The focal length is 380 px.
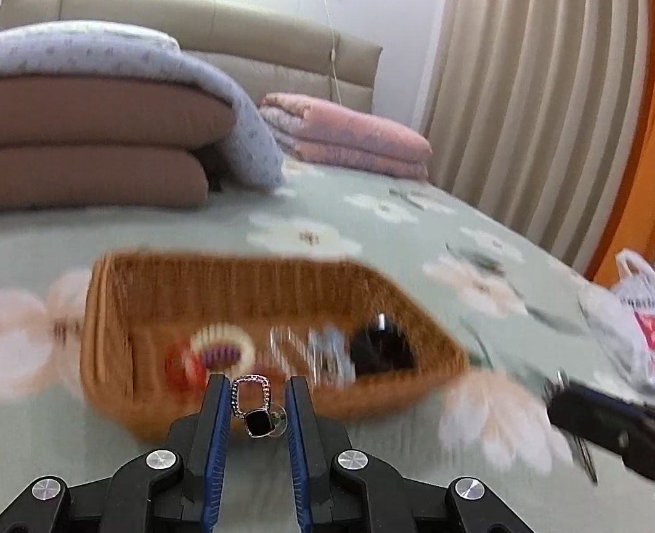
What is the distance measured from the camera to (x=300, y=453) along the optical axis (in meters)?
0.08

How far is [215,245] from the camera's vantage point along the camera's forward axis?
1.696 feet

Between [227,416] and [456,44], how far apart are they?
8.056ft

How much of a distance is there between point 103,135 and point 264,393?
0.55m

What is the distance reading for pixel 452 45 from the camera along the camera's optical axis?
196.7 centimetres

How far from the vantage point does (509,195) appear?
1812 millimetres

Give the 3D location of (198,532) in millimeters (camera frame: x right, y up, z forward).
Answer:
(-24, -55, 61)

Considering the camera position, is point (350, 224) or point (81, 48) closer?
point (81, 48)

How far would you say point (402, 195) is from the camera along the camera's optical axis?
1.20 m

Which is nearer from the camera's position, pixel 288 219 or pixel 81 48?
pixel 81 48

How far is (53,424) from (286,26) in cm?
187.0

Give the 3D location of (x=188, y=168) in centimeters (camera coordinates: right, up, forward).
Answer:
(-23.2, 17.1, 60.6)

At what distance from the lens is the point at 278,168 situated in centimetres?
76.3

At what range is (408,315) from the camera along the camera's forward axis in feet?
1.20

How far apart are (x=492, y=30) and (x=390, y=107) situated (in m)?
0.85

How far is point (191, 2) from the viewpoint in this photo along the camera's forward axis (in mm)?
1297

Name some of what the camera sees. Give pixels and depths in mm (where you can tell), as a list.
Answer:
- wicker basket (121, 322)
- pink blanket (348, 137): 1329 mm
- white plastic bag (645, 334)
- black square stone (257, 417): 114 mm

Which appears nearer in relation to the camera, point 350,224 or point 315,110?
point 350,224
